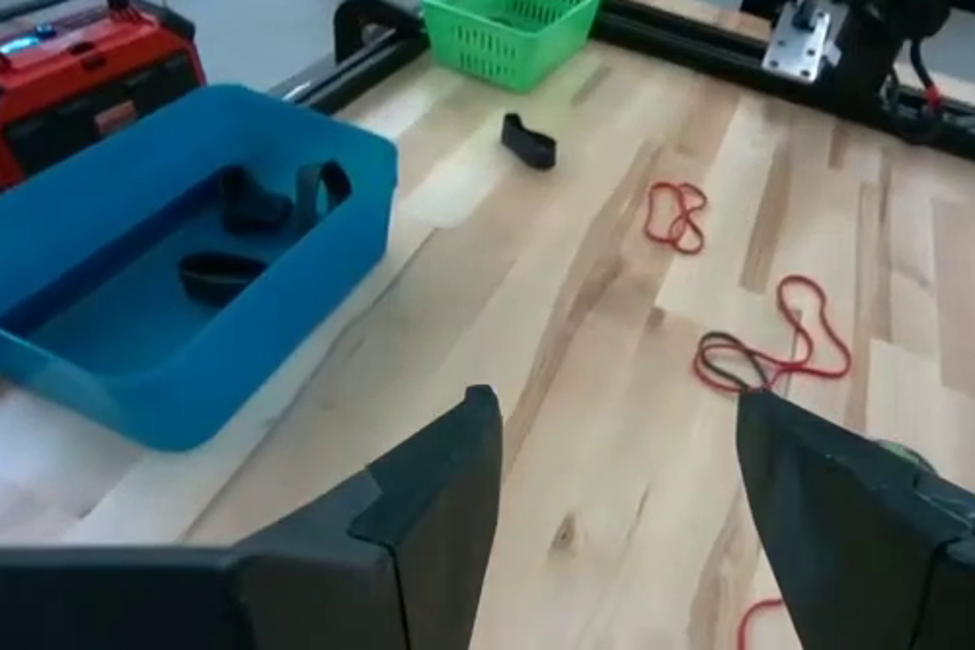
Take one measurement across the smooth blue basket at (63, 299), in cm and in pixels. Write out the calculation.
Real size ≈ 13.8 cm
Edge pixels: (81, 152), (290, 352)
Size in pixels = √((290 − 81)² + (352 − 152)²) = 289 px
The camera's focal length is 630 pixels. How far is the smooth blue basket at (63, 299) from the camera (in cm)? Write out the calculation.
Distance = focal length × real size / size in pixels = 630 × 13.8 / 289 = 30.1 cm
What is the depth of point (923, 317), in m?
0.408
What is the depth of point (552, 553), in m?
0.269
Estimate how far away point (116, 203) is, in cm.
32.4
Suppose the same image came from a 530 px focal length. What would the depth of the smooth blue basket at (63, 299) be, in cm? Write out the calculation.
Distance = focal length × real size / size in pixels = 530 × 13.8 / 289 = 25.3 cm
